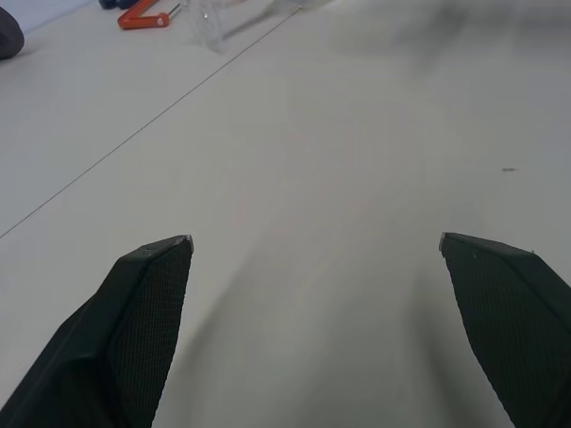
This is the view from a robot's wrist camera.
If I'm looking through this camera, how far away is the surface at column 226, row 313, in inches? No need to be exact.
About 6 inches.
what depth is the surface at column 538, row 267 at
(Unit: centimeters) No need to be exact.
The depth is 7 centimeters.
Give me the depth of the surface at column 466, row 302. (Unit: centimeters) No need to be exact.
I'd say 9 centimeters.
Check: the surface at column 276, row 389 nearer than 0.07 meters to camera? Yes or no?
No
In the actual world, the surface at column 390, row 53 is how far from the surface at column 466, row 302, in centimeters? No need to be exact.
Roughly 22 centimeters.
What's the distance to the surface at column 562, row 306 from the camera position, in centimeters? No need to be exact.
Roughly 6 centimeters from the viewpoint.
